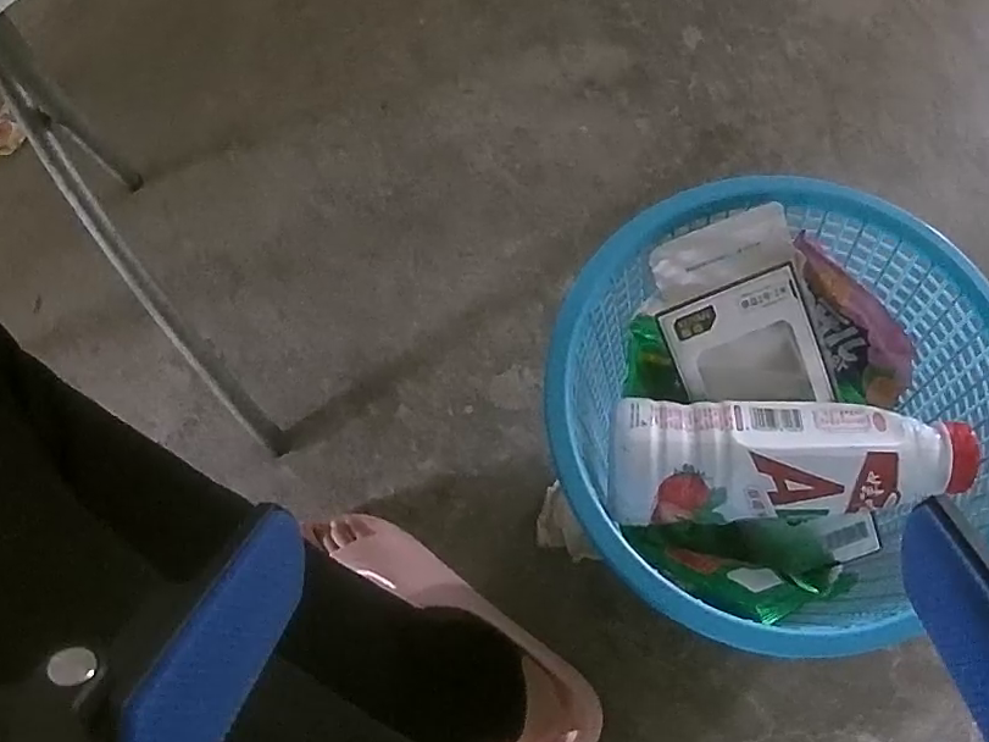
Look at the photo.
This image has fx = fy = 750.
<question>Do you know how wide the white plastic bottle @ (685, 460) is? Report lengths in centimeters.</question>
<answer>5.7 cm</answer>
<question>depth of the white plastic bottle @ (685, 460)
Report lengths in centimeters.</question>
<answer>36.1 cm</answer>
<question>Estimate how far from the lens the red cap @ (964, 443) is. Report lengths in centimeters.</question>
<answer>38.0 cm</answer>
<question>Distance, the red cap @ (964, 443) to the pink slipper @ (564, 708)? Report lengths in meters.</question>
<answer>0.315 m</answer>
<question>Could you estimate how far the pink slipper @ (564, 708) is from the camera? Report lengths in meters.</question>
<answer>0.464 m</answer>
